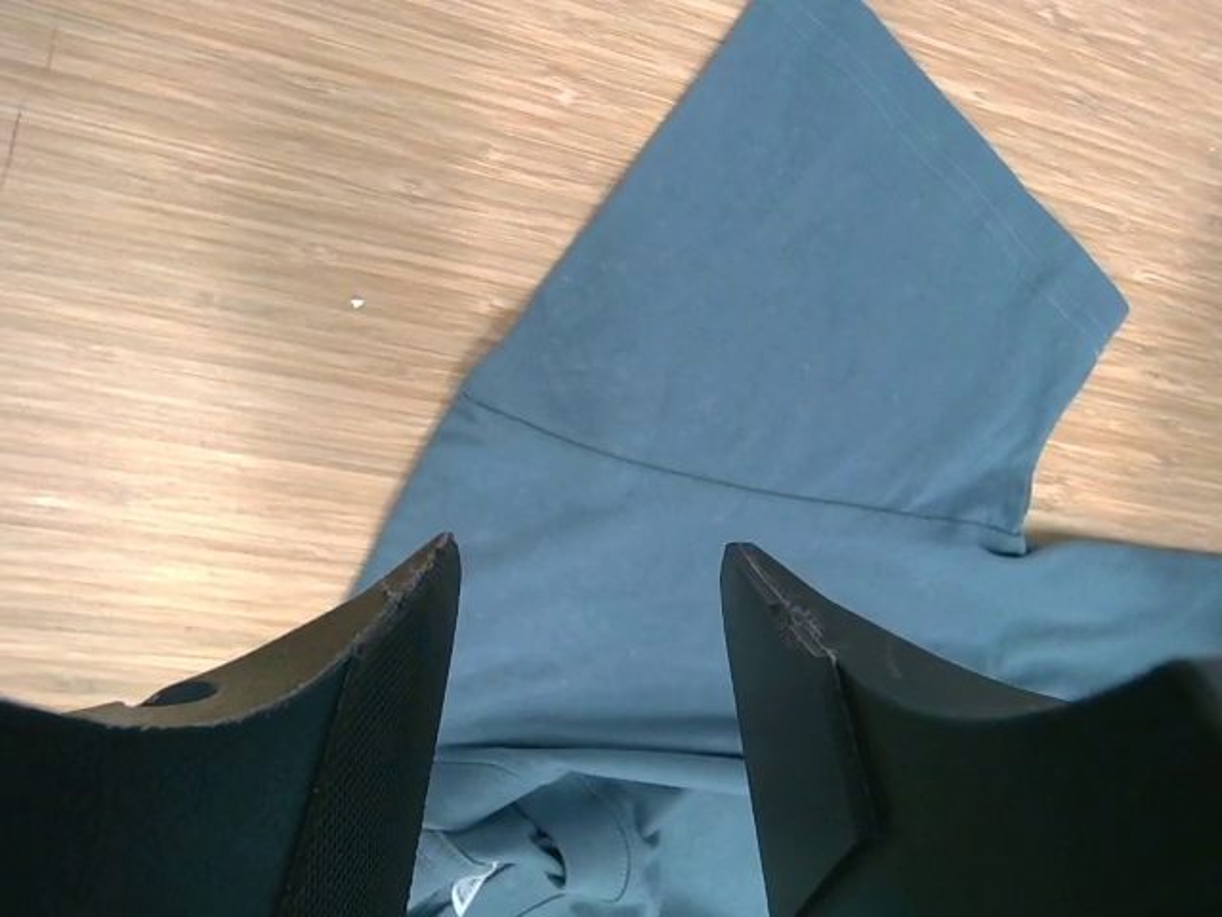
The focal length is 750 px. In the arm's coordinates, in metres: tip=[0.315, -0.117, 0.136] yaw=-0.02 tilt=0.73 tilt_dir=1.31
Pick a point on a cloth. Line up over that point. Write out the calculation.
Cloth: pixel (812, 342)
Spot straight below the gripper: (528, 457)
Gap right in the picture: about 0.107 m
Gap up in the picture: about 0.039 m
Picture right, in the arm's axes = (cos(yaw), sin(yaw)) = (cos(-0.02), sin(-0.02)) = (1.000, -0.020)
Picture up, in the arm's axes = (-sin(yaw), cos(yaw)) = (0.020, 1.000)
Move = gap right * picture right + gap up * picture up = 0.107 * (1.000, -0.020) + 0.039 * (0.020, 1.000) = (0.108, 0.037) m
Target = tip + move = (0.315, -0.117) + (0.108, 0.037) = (0.423, -0.080) m
Length of the move = sqrt(0.108^2 + 0.037^2) = 0.114 m
Lined up to begin with (within 0.02 m)? 0.114 >= 0.02, so no
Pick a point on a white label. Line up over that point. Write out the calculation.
White label: pixel (468, 887)
Spot straight below the gripper: (528, 457)
Gap right in the picture: about -0.027 m
Gap up in the picture: about -0.155 m
Picture right, in the arm's axes = (cos(yaw), sin(yaw)) = (cos(-0.02), sin(-0.02)) = (1.000, -0.020)
Picture up, in the arm's axes = (-sin(yaw), cos(yaw)) = (0.020, 1.000)
Move = gap right * picture right + gap up * picture up = -0.027 * (1.000, -0.020) + (-0.155) * (0.020, 1.000) = (-0.030, -0.154) m
Target = tip + move = (0.315, -0.117) + (-0.030, -0.154) = (0.285, -0.271) m
Length of the move = sqrt((-0.030)^2 + (-0.154)^2) = 0.157 m
Lined up to begin with (within 0.02 m)? 0.157 >= 0.02, so no
